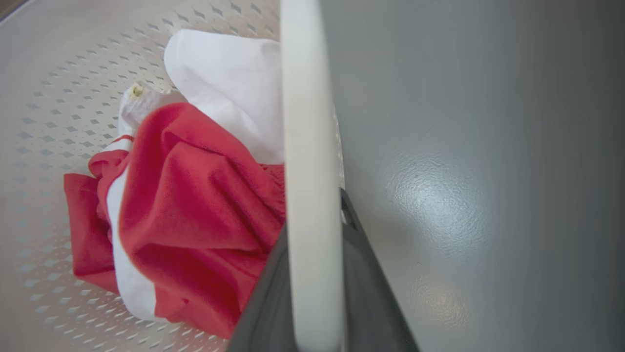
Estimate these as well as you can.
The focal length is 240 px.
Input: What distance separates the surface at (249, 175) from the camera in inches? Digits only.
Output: 5.1
